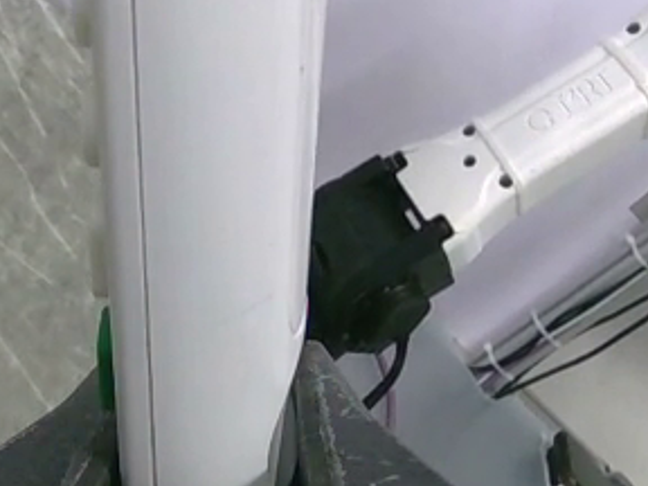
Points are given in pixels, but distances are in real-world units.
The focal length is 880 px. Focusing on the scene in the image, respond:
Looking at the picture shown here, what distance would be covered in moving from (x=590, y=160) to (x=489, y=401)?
0.403 m

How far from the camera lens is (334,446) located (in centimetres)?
9.6

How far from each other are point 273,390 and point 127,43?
0.128ft

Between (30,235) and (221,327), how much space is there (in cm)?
41.9

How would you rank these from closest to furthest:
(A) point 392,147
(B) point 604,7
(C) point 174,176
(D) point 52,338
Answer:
(C) point 174,176, (D) point 52,338, (B) point 604,7, (A) point 392,147

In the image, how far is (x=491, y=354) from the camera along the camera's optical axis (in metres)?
0.840

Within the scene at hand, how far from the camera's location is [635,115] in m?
0.463

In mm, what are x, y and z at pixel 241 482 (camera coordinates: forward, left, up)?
(92, 9, -25)

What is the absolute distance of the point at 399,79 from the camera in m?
0.763

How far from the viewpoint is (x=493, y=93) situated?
2.505 ft

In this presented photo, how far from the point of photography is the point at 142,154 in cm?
7.3

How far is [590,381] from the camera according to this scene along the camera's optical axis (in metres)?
0.961

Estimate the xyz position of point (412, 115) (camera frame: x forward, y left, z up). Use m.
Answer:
(0.777, -0.076, 0.111)

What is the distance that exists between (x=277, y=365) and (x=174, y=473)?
0.015 m

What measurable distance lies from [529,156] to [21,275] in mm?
271

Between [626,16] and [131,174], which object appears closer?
[131,174]

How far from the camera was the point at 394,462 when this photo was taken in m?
0.092

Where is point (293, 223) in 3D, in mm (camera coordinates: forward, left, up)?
(85, 3, 2)

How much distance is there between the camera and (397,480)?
0.086 meters

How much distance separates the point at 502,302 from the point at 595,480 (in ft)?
0.620

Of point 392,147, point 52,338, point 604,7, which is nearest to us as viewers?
point 52,338
